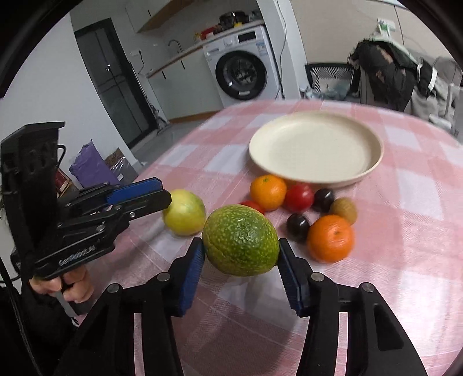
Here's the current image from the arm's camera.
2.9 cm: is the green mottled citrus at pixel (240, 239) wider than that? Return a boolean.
True
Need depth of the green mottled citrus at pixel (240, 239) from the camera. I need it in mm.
97
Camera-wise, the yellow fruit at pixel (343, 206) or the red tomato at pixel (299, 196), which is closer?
yellow fruit
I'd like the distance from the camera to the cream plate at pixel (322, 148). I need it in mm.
211
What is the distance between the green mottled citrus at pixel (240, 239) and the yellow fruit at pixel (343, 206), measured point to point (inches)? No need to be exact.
4
